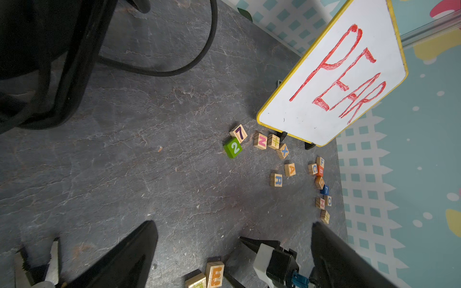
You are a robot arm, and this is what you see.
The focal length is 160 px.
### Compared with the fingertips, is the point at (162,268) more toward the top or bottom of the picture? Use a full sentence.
The point at (162,268) is closer to the bottom edge than the fingertips.

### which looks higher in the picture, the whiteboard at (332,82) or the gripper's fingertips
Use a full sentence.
In the picture, the whiteboard at (332,82) appears higher than the gripper's fingertips.

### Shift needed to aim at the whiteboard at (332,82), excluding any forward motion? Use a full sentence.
The lateral and vertical move bringing the gripper in line with the whiteboard is 21.7 cm to the right and 3.4 cm up.

